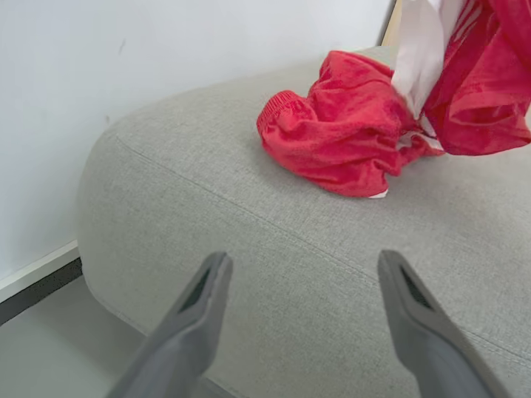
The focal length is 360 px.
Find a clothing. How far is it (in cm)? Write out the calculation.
Location: (354, 122)
Endpoints: (288, 170), (398, 94)
Apparent span = sqrt((398 - 288)^2 + (170 - 94)^2) = 134 px
Actual span: about 11.6 cm
Depth = focal length * actual span / apparent span = 360 * 11.6 / 134 = 31.2 cm
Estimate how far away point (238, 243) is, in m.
0.322
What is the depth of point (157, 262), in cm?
36.0
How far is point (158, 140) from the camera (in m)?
0.363
